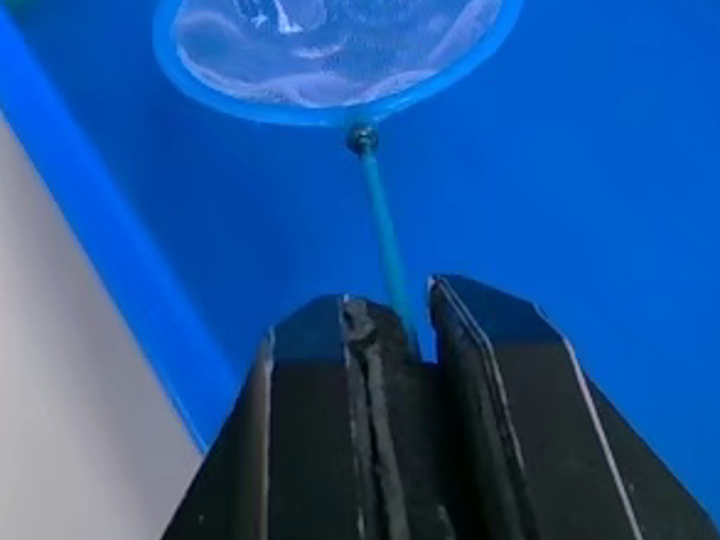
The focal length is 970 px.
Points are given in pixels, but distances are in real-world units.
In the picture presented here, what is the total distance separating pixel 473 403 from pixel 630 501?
0.042ft

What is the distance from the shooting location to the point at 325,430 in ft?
0.21

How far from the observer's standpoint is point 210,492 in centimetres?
6.5

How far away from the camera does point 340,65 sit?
0.621ft

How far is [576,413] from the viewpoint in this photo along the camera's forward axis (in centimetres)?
6.7

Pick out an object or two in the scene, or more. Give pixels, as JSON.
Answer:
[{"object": "net", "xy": [335, 1]}]

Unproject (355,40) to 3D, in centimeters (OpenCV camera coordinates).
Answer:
(-0.1, -4.6, 19.1)

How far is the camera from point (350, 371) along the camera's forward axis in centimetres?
7.2

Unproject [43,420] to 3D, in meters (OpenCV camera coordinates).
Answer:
(-0.069, 0.033, 0.210)

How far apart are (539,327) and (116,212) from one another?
10.9cm

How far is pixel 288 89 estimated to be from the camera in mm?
186

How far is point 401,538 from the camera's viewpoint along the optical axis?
6.2 centimetres

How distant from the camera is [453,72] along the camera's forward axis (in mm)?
186

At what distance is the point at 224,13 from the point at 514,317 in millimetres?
134
